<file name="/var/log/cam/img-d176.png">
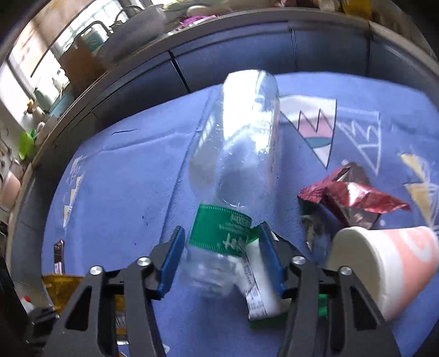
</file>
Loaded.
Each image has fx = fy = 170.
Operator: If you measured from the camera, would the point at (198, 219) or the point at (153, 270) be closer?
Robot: The point at (153, 270), it seems.
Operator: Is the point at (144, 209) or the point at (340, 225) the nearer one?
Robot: The point at (340, 225), I think.
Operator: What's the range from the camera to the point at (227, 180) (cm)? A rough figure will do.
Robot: It's about 10 cm away.
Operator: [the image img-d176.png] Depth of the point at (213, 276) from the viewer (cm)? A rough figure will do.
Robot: It's roughly 9 cm from the lens.
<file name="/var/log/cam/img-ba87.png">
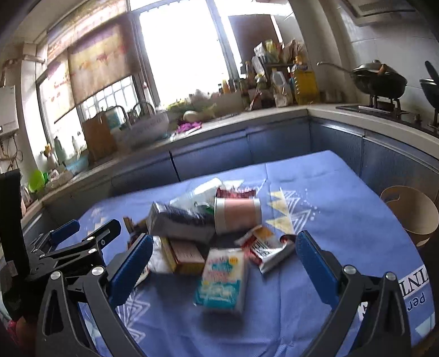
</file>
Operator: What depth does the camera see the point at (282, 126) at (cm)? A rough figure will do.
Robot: Somewhere near 84 cm.
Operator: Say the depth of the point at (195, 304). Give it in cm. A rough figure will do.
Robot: That's 19 cm.
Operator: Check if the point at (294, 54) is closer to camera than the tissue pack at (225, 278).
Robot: no
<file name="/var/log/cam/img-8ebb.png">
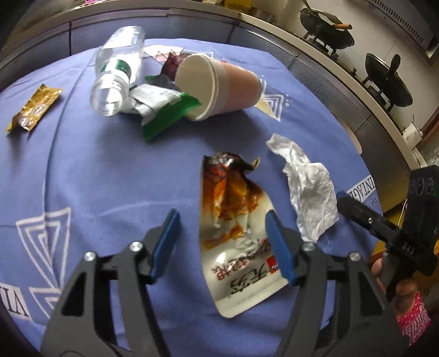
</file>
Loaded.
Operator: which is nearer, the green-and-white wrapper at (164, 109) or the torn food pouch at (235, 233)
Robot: Should be the torn food pouch.
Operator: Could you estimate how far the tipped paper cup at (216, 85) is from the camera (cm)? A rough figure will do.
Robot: 14 cm from the camera.
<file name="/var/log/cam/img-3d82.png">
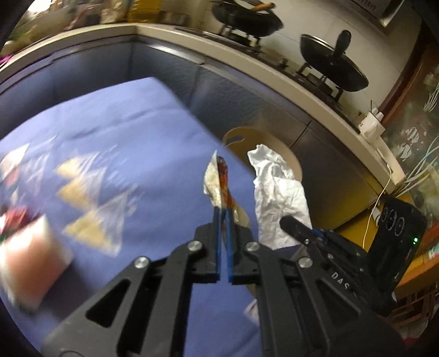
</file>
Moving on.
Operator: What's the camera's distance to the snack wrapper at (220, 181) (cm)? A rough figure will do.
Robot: I'd say 13 cm.
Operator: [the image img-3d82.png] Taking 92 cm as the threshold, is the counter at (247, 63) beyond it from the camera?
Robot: no
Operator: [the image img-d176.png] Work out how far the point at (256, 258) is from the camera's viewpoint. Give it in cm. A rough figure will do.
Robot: Estimated at 10 cm.
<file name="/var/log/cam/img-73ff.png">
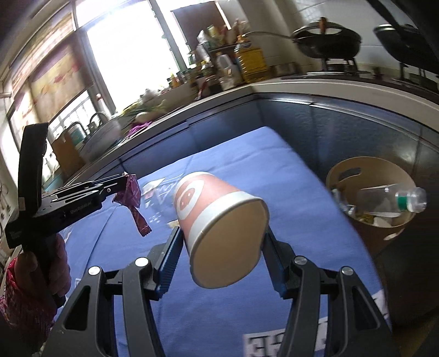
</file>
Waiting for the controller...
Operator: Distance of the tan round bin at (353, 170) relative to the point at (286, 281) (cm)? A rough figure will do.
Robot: That's roughly 40 cm.
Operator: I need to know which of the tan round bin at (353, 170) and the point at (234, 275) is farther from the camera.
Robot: I'd go with the tan round bin at (353, 170).
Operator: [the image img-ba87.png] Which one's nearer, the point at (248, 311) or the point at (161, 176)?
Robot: The closer one is the point at (248, 311).
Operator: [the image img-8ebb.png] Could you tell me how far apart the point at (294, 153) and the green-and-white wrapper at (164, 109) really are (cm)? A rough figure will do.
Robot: roughly 14 cm
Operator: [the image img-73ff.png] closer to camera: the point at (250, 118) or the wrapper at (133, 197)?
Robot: The nearer one is the wrapper at (133, 197).
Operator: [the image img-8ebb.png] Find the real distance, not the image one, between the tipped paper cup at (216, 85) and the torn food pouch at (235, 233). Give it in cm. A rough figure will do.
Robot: Looks like 13 cm.
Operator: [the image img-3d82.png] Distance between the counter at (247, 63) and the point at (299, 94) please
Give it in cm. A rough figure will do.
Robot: The distance is about 16 cm.
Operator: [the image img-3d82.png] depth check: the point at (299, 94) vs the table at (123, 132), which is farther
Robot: The point at (299, 94) is the more distant one.
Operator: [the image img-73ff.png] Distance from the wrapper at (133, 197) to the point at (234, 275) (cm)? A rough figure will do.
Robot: About 18 cm apart.
